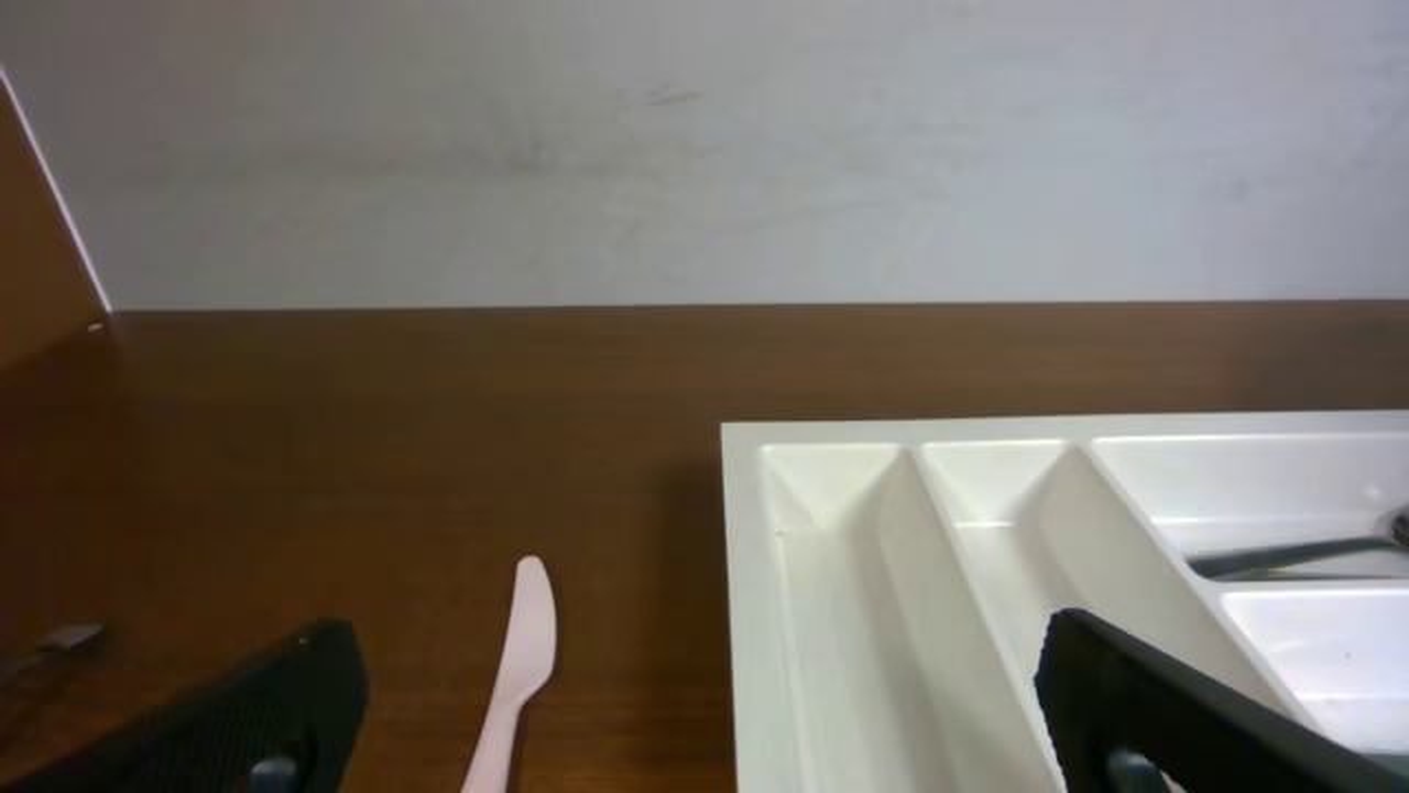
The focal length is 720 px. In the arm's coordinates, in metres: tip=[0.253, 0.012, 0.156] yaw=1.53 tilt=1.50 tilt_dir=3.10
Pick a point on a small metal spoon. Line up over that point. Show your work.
Small metal spoon: pixel (1236, 562)
Going straight down, the gripper lands: below the image
Error right in the image ≈ 0.255 m
Error up in the image ≈ 0.194 m
Image right, in the arm's axes = (cos(yaw), sin(yaw)) = (cos(1.53), sin(1.53)) = (0.041, 0.999)
Image up, in the arm's axes = (-sin(yaw), cos(yaw)) = (-0.999, 0.041)
Move = error right × image right + error up × image up = 0.255 × (0.041, 0.999) + 0.194 × (-0.999, 0.041) = (-0.183, 0.263) m
New position = tip + move = (0.253, 0.012) + (-0.183, 0.263) = (0.070, 0.275) m
Length of the move = √((-0.183)² + 0.263²) = 0.320 m
Lined up before moving (within 0.02 m)? 0.320 ≥ 0.02, so no
